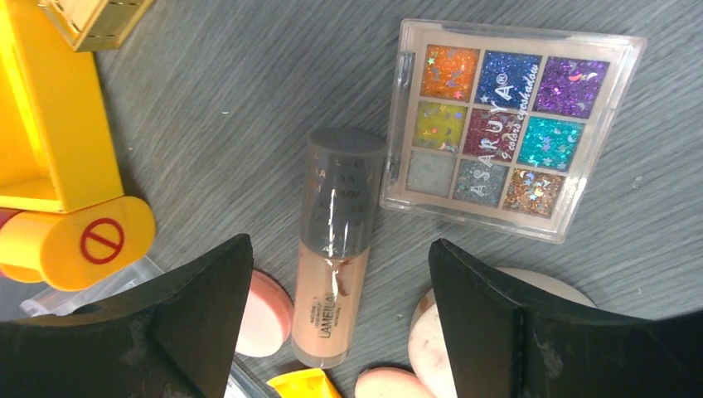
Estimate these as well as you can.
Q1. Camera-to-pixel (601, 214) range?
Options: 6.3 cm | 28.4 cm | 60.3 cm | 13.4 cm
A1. 13.4 cm

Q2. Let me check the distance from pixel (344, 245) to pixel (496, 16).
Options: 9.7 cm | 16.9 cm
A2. 9.7 cm

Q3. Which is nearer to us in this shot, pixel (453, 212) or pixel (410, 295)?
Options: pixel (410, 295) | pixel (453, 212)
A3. pixel (453, 212)

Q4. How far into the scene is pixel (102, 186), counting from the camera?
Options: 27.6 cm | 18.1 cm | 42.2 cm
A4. 18.1 cm

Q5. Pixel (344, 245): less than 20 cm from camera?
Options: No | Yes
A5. Yes

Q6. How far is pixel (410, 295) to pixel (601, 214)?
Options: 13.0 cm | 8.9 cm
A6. 8.9 cm

